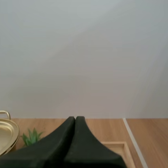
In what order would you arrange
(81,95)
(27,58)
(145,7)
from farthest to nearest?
(81,95), (27,58), (145,7)

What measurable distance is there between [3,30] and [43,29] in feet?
0.403

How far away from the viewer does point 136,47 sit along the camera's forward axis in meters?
0.444

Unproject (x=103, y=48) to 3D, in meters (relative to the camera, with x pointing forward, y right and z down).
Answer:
(0.447, 0.063, -0.119)

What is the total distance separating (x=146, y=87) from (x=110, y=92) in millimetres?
136

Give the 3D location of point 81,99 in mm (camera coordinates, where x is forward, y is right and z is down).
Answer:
(510, -9, 58)

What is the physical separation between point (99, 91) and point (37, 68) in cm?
23.2

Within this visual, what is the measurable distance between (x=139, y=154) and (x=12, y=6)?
22.54 inches

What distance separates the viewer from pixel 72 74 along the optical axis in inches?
18.82

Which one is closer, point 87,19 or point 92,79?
point 87,19

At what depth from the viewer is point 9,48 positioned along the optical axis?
1.482 ft

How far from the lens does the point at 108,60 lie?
459 millimetres

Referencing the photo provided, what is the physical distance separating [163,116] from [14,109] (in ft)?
1.941

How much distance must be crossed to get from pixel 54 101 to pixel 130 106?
0.966 ft

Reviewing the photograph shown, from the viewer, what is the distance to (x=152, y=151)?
0.391 metres

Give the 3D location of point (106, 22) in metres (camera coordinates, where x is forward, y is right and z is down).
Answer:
(0.421, 0.070, -0.192)

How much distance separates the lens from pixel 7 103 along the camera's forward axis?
1.708 feet

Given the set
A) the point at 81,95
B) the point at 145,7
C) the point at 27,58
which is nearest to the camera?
the point at 145,7

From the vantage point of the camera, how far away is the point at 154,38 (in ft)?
1.426

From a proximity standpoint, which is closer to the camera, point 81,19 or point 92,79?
point 81,19

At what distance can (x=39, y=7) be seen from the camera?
1.345 ft

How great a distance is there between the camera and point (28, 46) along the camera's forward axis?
0.450m

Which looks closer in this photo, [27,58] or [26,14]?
[26,14]
